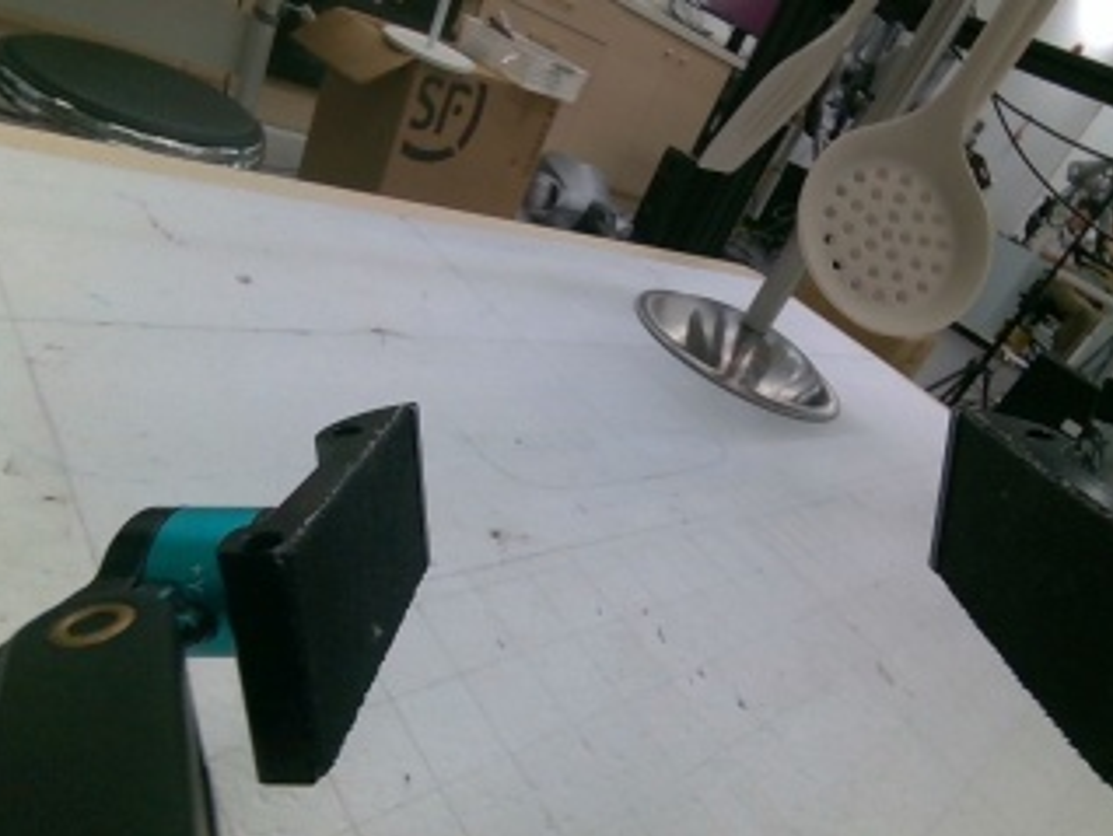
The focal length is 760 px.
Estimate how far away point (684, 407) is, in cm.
38.8
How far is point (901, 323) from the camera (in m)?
0.413
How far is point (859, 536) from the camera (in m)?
0.352
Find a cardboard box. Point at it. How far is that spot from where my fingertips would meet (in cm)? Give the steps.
Where the fingertips would meet: pixel (673, 469), depth ≈ 11.4 cm
Cardboard box: pixel (425, 134), depth ≈ 171.4 cm
Forward = object depth - fingertip depth = 171.4 - 11.4 = 160.0 cm
Right of the fingertips ≈ -42.5 cm
Down from the fingertips ≈ -65.2 cm
Straight-line distance = √(forward² + right² + down²) = √(160.0² + (-42.5)² + (-65.2)²) = 177.9 cm
